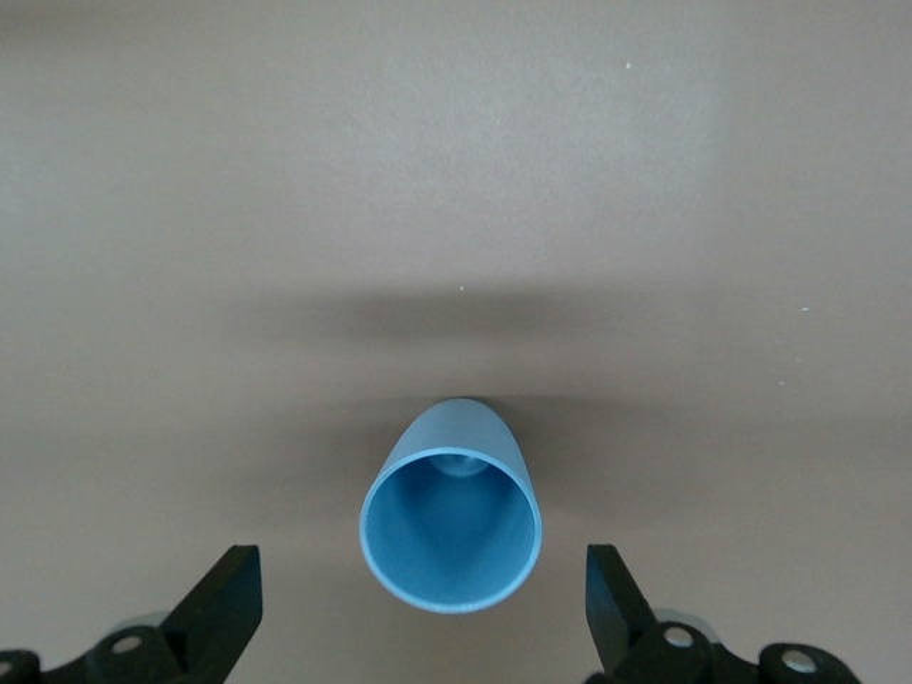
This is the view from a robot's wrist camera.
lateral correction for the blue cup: right: 0.5 cm
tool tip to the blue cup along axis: 14.6 cm
